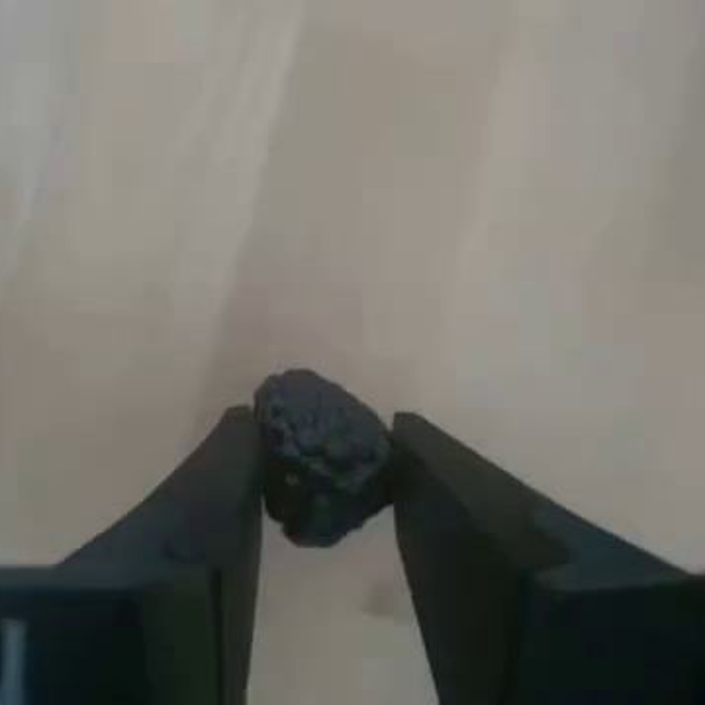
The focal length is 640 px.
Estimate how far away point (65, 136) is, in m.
0.143
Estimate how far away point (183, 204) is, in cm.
14.5
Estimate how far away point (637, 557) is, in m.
0.061
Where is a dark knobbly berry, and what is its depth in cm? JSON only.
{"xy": [324, 455], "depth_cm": 9.5}
